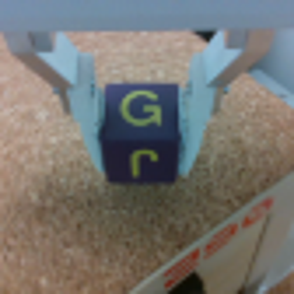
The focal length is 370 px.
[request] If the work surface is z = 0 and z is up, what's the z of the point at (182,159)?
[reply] 2.3 cm
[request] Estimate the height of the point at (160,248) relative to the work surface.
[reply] 0.0 cm
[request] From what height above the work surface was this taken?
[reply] 18.0 cm
